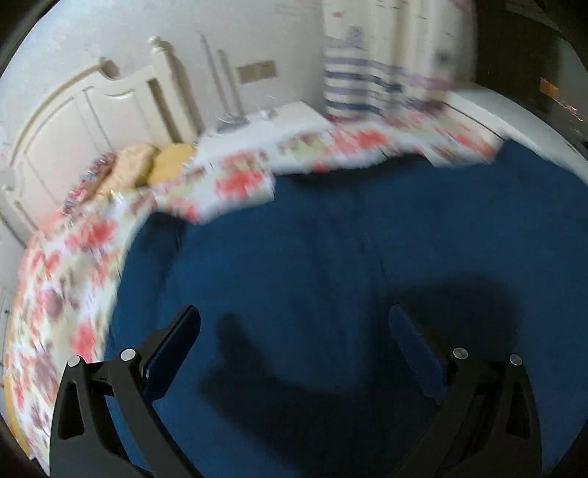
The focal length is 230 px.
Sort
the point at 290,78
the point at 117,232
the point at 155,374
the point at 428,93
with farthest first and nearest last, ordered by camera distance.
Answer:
the point at 290,78
the point at 428,93
the point at 117,232
the point at 155,374

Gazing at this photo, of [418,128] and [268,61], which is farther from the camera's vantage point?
[268,61]

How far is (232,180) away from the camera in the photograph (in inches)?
12.37

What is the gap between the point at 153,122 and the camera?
0.782 m

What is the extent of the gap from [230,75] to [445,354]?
3.658ft

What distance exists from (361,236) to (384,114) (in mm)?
613

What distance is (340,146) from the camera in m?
0.328

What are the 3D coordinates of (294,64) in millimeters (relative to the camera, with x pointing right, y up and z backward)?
(-5, 814, -799)

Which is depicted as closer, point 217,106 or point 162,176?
point 162,176

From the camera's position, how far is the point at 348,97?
672 mm

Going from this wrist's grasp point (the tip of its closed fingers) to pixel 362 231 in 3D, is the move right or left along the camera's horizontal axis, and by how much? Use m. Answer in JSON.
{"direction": "right", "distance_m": 0.056}

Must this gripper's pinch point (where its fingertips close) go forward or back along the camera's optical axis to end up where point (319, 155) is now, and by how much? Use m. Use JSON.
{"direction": "forward", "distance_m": 0.187}

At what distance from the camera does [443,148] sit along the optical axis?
0.300 m

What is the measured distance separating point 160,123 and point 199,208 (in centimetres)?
87.3

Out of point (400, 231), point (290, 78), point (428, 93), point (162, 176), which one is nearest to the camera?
point (400, 231)

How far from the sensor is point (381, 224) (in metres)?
0.188

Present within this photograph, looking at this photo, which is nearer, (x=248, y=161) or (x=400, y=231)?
(x=400, y=231)

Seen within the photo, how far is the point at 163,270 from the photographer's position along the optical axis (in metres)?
0.190

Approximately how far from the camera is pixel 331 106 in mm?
738

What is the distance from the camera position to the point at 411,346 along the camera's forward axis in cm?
8.1

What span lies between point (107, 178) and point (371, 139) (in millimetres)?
939

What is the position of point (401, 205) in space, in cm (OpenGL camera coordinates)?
(10.1, 3.7, -19.8)

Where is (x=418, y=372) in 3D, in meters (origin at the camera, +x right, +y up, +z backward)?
(0.050, -0.053, -0.072)

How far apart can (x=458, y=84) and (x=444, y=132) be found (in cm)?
29.3

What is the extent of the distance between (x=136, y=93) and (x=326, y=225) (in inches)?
42.20

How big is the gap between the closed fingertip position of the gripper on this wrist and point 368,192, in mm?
142

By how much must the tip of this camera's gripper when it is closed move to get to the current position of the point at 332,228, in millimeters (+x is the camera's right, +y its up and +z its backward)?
(31, 47, -61)
